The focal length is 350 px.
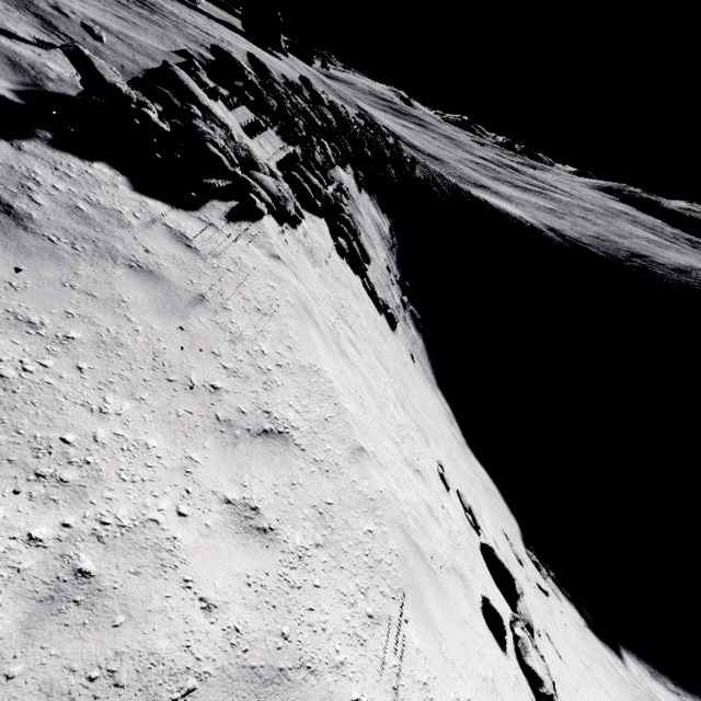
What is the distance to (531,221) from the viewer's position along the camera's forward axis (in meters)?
57.6

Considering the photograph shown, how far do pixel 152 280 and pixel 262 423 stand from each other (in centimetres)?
225

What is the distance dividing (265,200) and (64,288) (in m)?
5.58

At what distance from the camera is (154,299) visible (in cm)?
420

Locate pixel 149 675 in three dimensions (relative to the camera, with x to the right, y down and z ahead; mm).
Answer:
(-1159, 1873, 2021)

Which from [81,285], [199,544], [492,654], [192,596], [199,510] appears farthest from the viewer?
[492,654]

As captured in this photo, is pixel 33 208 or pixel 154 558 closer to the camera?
pixel 154 558

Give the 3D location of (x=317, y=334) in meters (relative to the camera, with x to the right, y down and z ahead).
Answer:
(-0.61, -0.29, 6.36)

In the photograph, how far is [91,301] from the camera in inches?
142

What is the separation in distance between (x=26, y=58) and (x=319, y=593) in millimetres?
9439

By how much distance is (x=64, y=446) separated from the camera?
2.57 metres

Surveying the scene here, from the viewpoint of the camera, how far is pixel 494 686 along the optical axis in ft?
14.7

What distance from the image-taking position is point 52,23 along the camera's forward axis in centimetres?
880

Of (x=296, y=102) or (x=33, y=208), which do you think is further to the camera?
(x=296, y=102)

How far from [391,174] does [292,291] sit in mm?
26738

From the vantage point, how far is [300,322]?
6.08m

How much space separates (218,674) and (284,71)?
106ft

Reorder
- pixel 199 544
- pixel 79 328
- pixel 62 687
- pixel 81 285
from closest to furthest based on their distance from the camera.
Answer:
pixel 62 687, pixel 199 544, pixel 79 328, pixel 81 285

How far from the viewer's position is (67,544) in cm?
218

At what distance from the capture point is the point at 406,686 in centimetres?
316

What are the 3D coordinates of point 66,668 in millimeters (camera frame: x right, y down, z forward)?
(-1475, 1652, 1819)

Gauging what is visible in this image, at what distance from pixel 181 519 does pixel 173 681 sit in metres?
0.99
